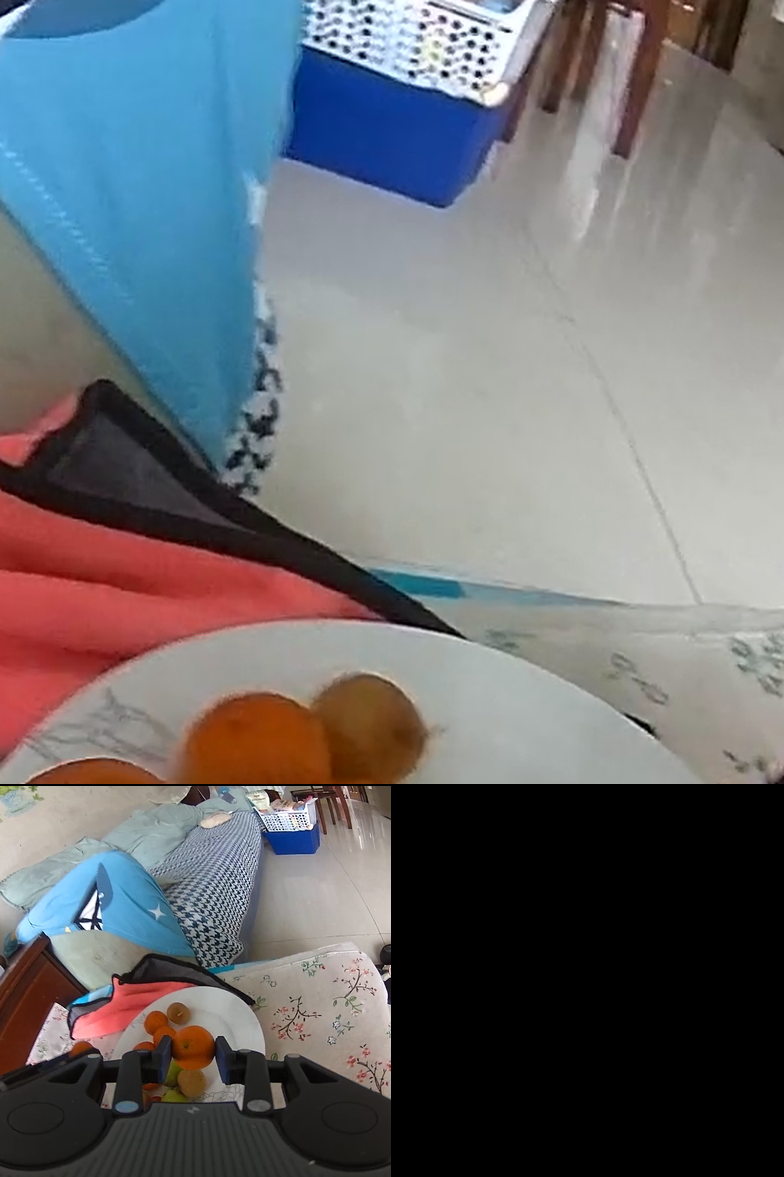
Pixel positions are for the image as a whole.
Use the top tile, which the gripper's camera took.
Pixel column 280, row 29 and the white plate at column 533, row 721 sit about 20.3 cm from each other.
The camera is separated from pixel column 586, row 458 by 118.9 cm.
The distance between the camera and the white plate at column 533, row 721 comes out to 29.0 cm.
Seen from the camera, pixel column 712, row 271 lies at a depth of 195.7 cm.
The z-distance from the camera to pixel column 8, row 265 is 30.3 cm.
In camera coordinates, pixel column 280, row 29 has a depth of 30.9 cm.
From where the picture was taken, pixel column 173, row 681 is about 26.4 cm away.
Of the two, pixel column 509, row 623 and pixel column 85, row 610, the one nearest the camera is pixel column 85, row 610.
